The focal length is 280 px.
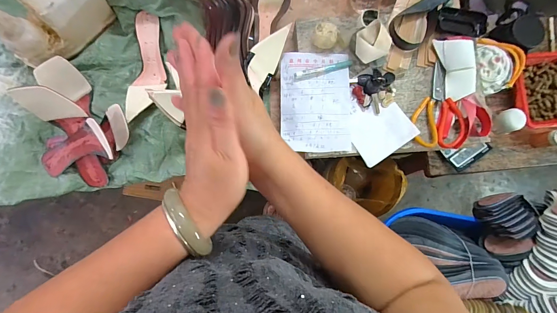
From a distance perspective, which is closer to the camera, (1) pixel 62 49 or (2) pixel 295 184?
(2) pixel 295 184

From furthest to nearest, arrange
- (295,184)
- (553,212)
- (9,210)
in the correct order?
(9,210)
(553,212)
(295,184)

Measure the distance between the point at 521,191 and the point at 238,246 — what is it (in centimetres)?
165.3

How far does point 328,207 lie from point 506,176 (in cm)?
154.9

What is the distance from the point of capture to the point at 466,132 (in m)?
0.585

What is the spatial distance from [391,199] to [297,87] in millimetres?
728

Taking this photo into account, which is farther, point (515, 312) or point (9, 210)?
point (9, 210)

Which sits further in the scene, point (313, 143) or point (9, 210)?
point (9, 210)

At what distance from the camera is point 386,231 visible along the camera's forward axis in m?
0.302

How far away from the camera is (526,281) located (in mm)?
663

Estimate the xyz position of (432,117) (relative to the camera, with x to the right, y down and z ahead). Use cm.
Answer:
(32.8, -8.3, 60.7)

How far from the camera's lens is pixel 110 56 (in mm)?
618

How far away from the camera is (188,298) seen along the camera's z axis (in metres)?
0.196

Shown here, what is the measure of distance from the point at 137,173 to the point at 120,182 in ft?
0.146

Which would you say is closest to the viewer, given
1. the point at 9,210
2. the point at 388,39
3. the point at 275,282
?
the point at 275,282

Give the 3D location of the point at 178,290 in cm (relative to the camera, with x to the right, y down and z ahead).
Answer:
(-7.3, 9.8, 20.7)

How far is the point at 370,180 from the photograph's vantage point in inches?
49.38

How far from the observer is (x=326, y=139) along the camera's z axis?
591 millimetres

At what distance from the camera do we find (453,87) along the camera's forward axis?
0.602 metres

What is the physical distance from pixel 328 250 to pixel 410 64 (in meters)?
0.502

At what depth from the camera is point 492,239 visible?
70.3 cm

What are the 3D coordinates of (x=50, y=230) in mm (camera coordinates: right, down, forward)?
(-1041, 339, 1301)

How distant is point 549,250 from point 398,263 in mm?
628
